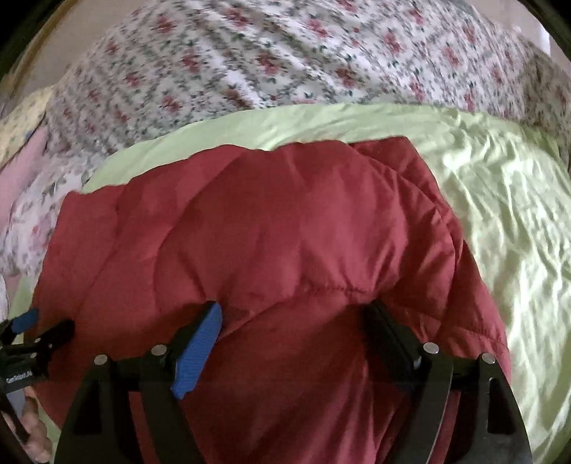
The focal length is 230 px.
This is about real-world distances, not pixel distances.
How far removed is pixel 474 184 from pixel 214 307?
321mm

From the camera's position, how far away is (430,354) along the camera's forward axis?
6.0 cm

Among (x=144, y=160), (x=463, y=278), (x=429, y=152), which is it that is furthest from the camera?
(x=144, y=160)

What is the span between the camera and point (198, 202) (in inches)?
5.76

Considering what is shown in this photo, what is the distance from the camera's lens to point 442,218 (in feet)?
0.38

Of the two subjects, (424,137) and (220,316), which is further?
(424,137)

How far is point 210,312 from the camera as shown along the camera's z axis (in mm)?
93

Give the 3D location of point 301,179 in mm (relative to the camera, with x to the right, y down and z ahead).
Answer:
(9, -31, 130)

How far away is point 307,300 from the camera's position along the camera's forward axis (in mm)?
97

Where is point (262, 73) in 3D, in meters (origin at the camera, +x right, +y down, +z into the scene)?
(-0.044, -0.288, 0.333)

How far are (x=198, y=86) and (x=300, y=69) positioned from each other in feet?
0.63

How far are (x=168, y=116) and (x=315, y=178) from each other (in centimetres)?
43.2

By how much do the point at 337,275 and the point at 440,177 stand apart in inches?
9.26

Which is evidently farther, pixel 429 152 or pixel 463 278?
pixel 429 152

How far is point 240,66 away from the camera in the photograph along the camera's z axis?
32.2cm

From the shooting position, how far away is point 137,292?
0.360 ft

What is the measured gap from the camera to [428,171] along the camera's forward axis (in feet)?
0.46

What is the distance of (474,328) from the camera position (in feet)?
0.23

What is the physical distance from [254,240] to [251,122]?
32.5 centimetres

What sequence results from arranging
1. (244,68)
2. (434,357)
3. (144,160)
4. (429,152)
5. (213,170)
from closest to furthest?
(434,357), (213,170), (429,152), (244,68), (144,160)

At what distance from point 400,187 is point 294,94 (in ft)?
1.09

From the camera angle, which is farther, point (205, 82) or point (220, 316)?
point (205, 82)

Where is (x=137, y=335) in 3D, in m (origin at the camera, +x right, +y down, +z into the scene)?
(-0.083, 0.056, 0.096)
